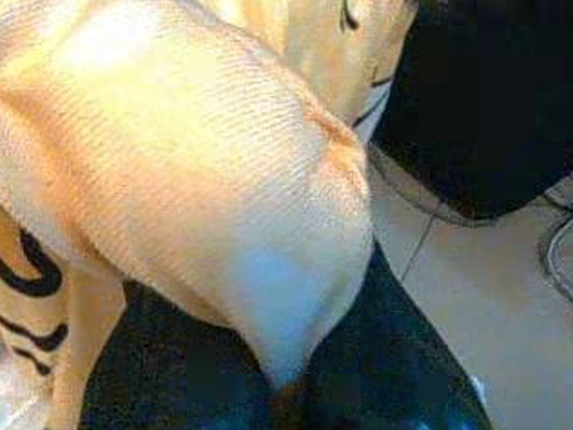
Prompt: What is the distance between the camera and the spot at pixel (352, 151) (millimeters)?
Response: 72 mm

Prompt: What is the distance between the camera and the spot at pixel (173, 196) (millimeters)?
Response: 59 mm

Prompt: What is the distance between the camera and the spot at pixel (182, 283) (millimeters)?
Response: 63 mm

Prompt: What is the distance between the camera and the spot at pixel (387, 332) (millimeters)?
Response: 66 mm

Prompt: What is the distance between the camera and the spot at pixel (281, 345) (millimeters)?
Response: 64 mm

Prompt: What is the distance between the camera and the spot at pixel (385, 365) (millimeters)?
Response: 64 mm

